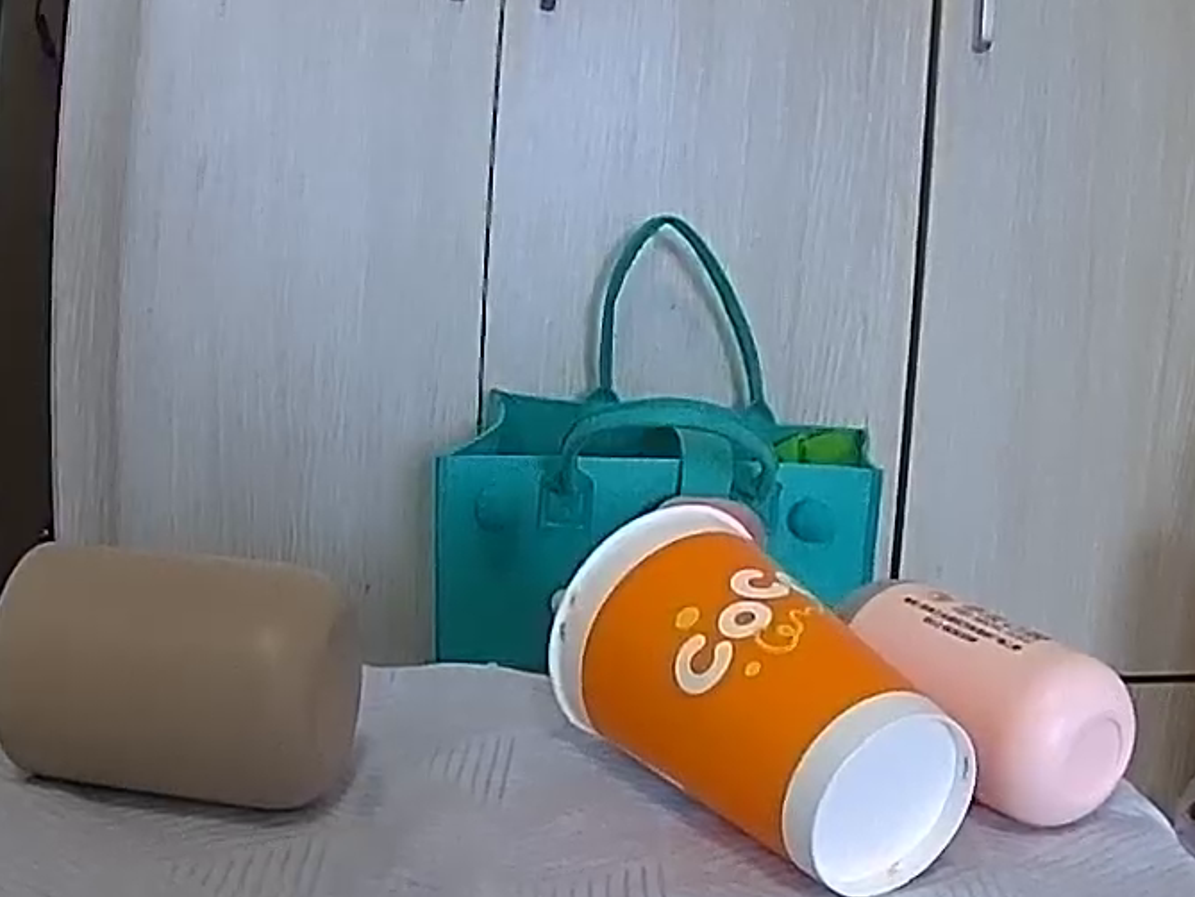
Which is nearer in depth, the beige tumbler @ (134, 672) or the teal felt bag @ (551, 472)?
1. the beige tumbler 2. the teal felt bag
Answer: 1.
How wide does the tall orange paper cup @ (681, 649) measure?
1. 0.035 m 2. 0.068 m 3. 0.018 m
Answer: 2.
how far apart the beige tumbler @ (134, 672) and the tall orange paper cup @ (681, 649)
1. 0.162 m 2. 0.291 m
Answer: 1.
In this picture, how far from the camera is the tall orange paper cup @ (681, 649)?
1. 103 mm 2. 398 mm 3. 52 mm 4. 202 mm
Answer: 2.
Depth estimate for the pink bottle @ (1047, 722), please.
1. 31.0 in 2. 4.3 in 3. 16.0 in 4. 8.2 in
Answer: 3.
